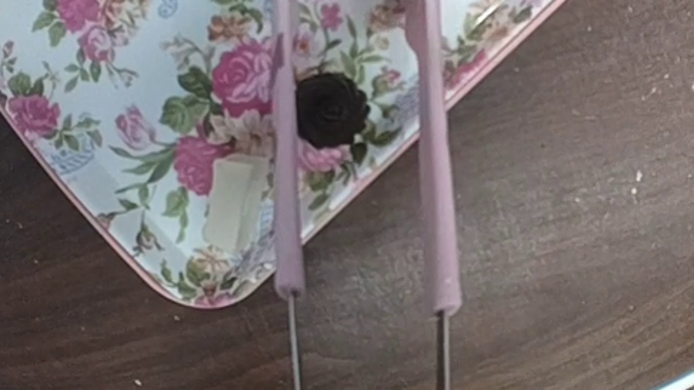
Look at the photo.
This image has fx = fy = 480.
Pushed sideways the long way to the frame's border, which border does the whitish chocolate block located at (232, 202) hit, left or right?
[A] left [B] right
B
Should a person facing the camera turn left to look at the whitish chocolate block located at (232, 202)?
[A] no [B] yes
A
